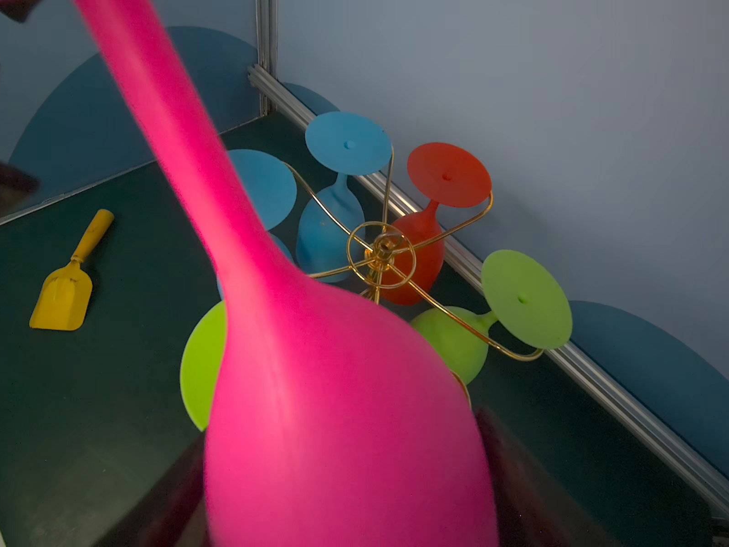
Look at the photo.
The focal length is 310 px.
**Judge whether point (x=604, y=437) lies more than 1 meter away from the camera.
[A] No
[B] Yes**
A

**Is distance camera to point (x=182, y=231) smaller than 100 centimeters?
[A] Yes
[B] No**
A

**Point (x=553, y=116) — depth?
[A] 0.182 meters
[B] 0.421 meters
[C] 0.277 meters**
B

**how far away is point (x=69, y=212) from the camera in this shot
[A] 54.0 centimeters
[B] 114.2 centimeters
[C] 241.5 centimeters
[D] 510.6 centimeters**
A

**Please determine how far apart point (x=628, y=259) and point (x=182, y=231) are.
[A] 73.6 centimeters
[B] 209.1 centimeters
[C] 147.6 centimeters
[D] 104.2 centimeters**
A

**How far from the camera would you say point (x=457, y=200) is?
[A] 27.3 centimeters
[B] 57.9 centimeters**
A

